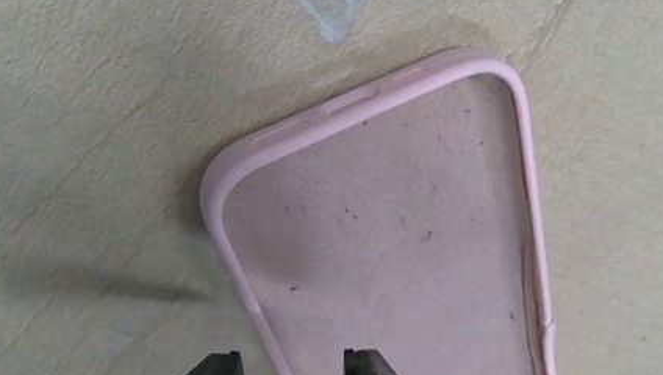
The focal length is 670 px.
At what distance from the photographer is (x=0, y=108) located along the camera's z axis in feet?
0.41

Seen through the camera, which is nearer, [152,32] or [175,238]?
[152,32]

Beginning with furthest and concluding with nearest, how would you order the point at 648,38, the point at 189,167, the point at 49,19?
the point at 648,38 → the point at 189,167 → the point at 49,19

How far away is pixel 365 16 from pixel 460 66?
2.6 cm

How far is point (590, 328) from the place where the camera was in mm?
216

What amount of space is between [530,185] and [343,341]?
0.07 metres

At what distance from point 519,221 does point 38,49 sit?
124mm

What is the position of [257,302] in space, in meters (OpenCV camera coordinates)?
(-0.018, 0.028, 0.162)

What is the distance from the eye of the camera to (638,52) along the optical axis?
0.17 m

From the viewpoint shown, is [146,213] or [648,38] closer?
[146,213]

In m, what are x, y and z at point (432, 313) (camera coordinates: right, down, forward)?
(0.028, 0.036, 0.187)

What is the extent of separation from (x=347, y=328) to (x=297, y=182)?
2.02 inches

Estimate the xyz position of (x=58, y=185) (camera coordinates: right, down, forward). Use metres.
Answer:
(-0.055, 0.000, 0.135)

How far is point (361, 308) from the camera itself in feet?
0.58

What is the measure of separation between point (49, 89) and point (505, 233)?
118 mm

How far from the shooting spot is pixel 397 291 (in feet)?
0.59

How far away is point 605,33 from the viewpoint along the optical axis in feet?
0.53

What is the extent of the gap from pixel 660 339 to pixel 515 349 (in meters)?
0.06

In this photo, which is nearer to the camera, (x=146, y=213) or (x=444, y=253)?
(x=146, y=213)

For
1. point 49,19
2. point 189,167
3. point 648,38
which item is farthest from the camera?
point 648,38

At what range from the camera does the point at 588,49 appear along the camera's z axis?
0.16 m

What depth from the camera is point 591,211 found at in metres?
0.19

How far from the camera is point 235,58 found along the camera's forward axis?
13.4 centimetres
